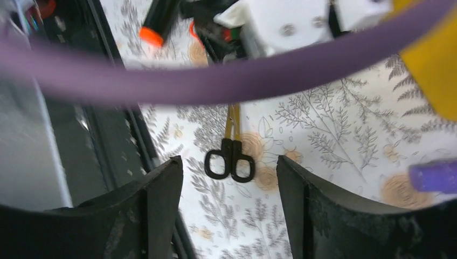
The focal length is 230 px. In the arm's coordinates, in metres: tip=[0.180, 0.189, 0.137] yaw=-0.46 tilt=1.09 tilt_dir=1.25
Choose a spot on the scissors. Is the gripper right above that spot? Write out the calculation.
Scissors: pixel (229, 152)
Spot straight below the gripper: (260, 169)
Error right in the image ≈ -0.034 m
Error up in the image ≈ 0.020 m
Image right, in the arm's axes = (cos(yaw), sin(yaw)) = (cos(-0.46), sin(-0.46)) = (0.896, -0.444)
Image up, in the arm's axes = (-sin(yaw), cos(yaw)) = (0.444, 0.896)
Move = error right · image right + error up · image up = -0.034 · (0.896, -0.444) + 0.020 · (0.444, 0.896) = (-0.022, 0.033) m
New position = tip + move = (0.180, 0.189) + (-0.022, 0.033) = (0.158, 0.222) m
Distance to move = √((-0.022)² + 0.033²) = 0.040 m
Lined up (within 0.02 m)? 0.040 ≥ 0.02, so no
